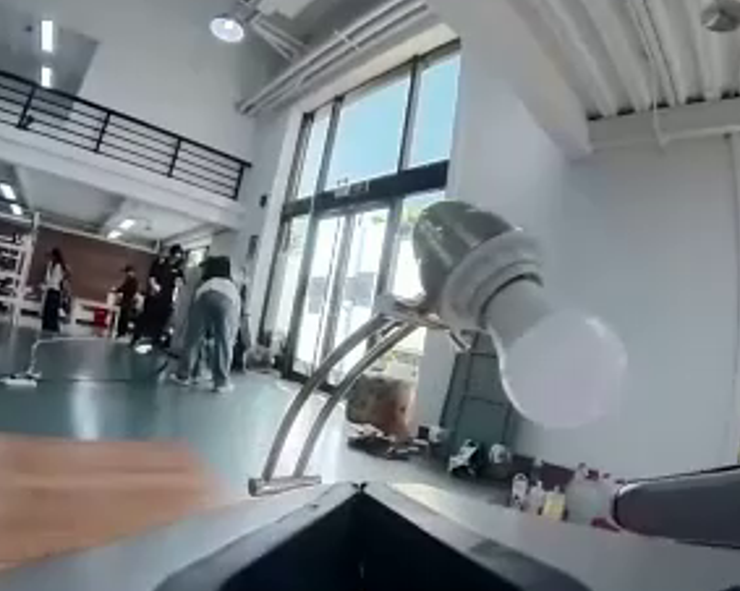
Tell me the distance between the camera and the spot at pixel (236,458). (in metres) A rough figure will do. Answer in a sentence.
The depth is 2.2 metres.
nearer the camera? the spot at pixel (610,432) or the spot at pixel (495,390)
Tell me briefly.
The spot at pixel (610,432), it seems.
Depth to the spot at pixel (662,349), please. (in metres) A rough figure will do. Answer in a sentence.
The spot at pixel (662,349) sits about 2.2 metres away.
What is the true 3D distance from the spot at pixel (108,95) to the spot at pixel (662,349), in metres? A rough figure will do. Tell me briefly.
Just about 7.7 metres.
